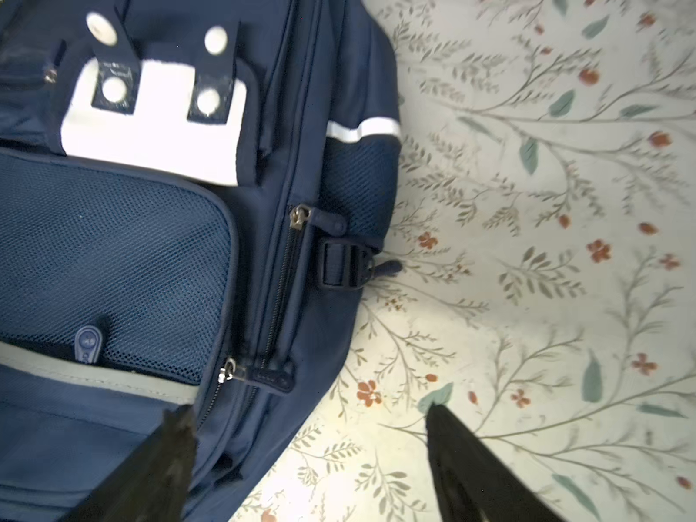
Camera-wise, the surface at (311, 262) or the surface at (453, 117), which is closer?
=> It's the surface at (311, 262).
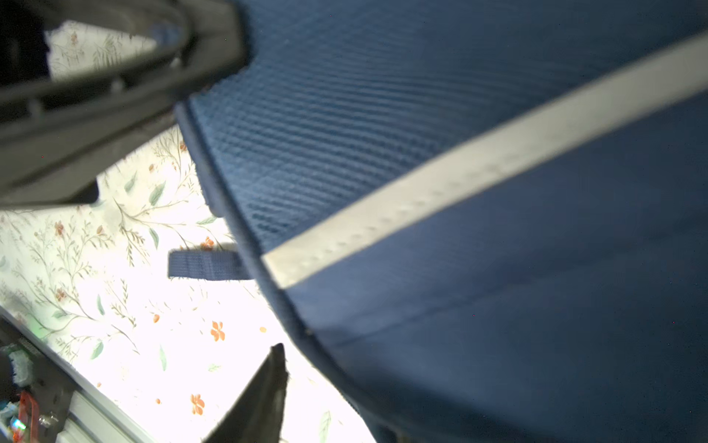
Camera-wise, the surface at (263, 138) or the surface at (241, 304), which is closer?
=> It's the surface at (263, 138).
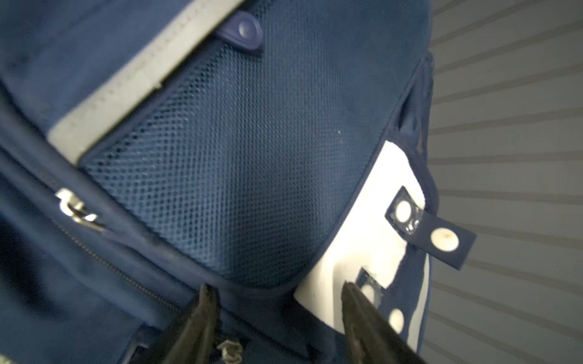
Camera-wise, the surface at (301, 65) or the surface at (215, 74), which is closer?
=> It's the surface at (215, 74).
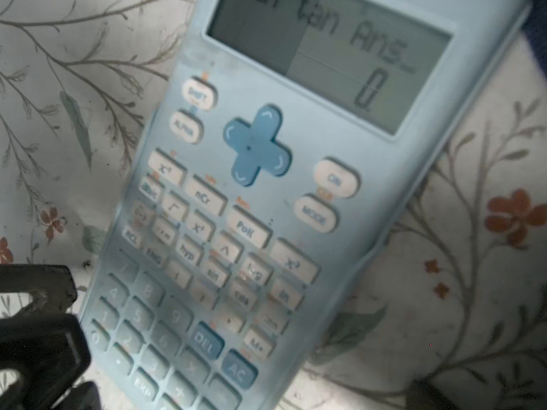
Camera-wise, the surface at (72, 27) or the surface at (225, 215), which is closer?
=> It's the surface at (225, 215).
